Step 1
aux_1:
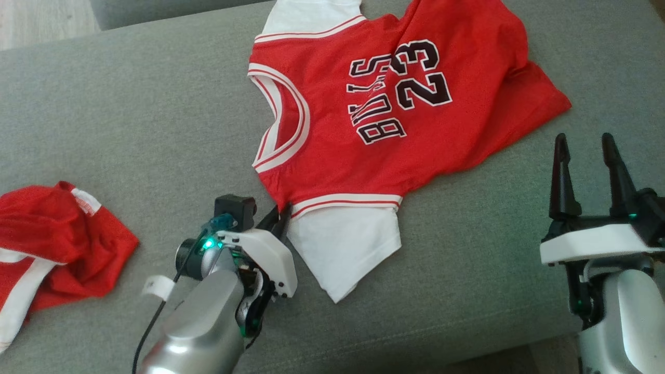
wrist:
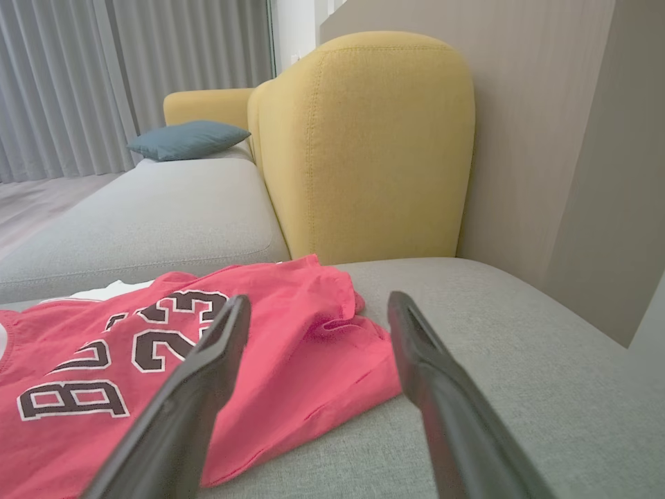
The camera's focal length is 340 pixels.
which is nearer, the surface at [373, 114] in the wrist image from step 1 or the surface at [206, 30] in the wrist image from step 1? the surface at [373, 114] in the wrist image from step 1
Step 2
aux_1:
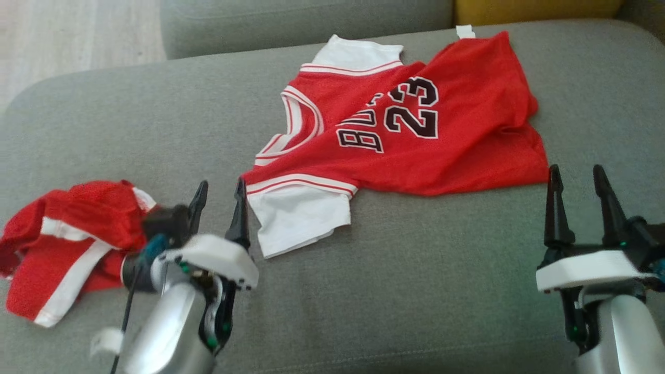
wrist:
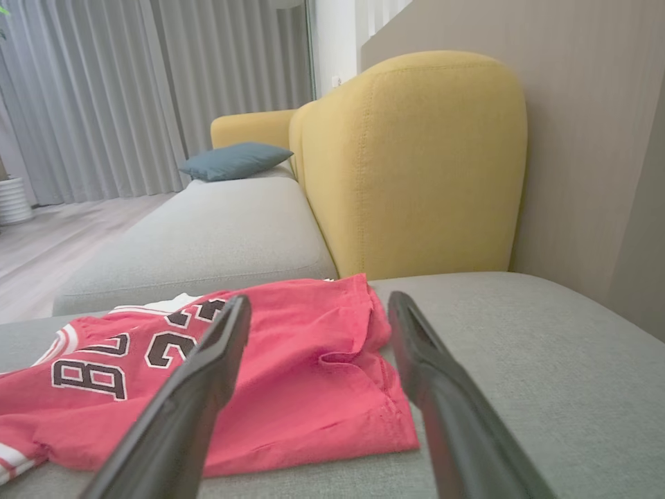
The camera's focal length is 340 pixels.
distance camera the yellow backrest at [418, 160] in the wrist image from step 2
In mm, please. 547 mm
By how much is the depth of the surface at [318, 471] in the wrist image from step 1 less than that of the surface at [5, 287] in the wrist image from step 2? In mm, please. 1276 mm
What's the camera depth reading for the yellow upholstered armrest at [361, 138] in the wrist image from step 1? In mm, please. 533 mm
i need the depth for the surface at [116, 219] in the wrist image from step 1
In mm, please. 710 mm
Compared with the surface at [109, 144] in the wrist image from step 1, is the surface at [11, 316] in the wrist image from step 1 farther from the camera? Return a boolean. false
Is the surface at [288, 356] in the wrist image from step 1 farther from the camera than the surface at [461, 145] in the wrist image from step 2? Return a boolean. false
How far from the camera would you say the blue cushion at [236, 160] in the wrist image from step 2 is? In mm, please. 1690 mm
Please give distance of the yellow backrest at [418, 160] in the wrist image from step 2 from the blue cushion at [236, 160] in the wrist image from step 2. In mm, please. 1329 mm
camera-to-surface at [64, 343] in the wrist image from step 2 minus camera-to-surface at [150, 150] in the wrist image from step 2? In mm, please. -3138 mm
